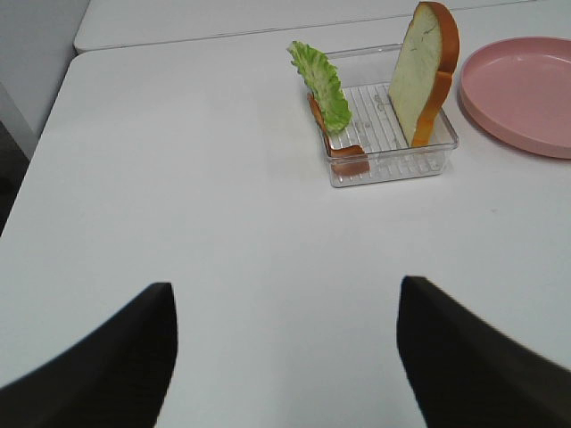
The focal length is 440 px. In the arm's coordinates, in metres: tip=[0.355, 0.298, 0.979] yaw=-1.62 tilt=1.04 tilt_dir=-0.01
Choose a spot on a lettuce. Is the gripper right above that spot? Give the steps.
Lettuce: pixel (322, 86)
Where the gripper would land: below the picture
Offset right in the picture ≈ 0.036 m
Offset up in the picture ≈ 0.368 m
Picture right, in the arm's axes = (cos(yaw), sin(yaw)) = (cos(-1.62), sin(-1.62)) = (-0.049, -0.999)
Picture up, in the arm's axes = (-sin(yaw), cos(yaw)) = (0.999, -0.049)
Move = offset right × picture right + offset up × picture up = 0.036 × (-0.049, -0.999) + 0.368 × (0.999, -0.049) = (0.366, -0.054) m
New position = tip + move = (0.355, 0.298) + (0.366, -0.054) = (0.721, 0.244) m
Length of the move = √(0.366² + (-0.054)²) = 0.370 m
Lined up (within 0.02 m)? 0.370 ≥ 0.02, so no
